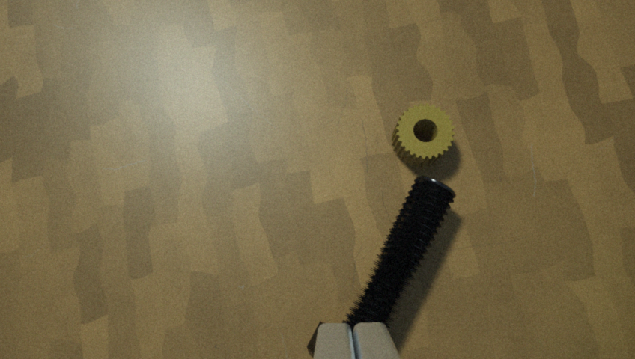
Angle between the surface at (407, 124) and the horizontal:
0 degrees
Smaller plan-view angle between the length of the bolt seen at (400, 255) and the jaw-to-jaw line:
60 degrees
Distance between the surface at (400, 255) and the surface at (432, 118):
6.6 cm
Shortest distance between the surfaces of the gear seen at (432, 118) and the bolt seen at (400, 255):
0.8 cm
